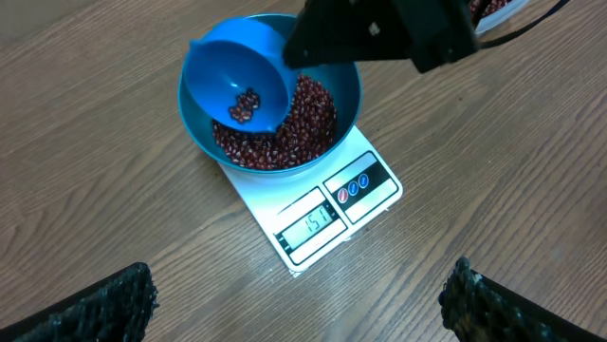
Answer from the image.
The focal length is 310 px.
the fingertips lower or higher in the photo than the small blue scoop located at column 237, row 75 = lower
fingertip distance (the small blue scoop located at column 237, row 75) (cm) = 19
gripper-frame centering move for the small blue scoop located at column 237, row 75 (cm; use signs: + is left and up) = (5, 3)
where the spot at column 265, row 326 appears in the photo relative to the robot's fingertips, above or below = below
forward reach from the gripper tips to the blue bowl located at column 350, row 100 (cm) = 23
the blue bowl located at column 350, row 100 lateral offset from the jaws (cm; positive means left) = -4
